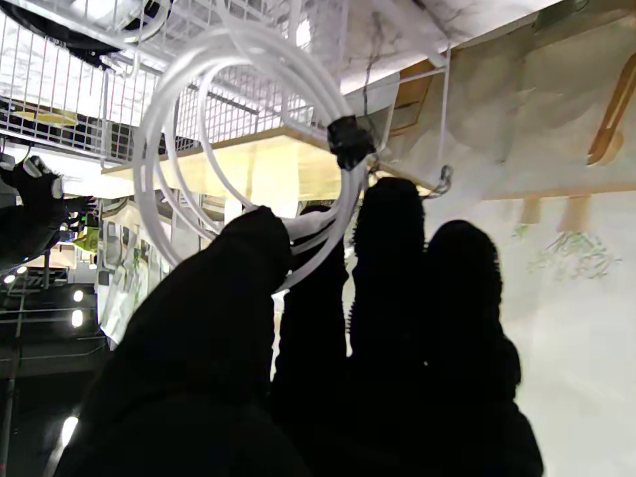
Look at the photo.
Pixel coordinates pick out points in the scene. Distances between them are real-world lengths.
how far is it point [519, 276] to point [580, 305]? 8.4 cm
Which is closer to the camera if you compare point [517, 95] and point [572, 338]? point [572, 338]
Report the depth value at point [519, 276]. 52.1 cm
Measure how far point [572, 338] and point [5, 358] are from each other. 692.7 cm
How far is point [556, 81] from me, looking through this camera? 55.5 cm
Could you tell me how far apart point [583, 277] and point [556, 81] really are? 29.9 cm
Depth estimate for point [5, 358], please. 504.7 cm
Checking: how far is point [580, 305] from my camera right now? 45.4 cm
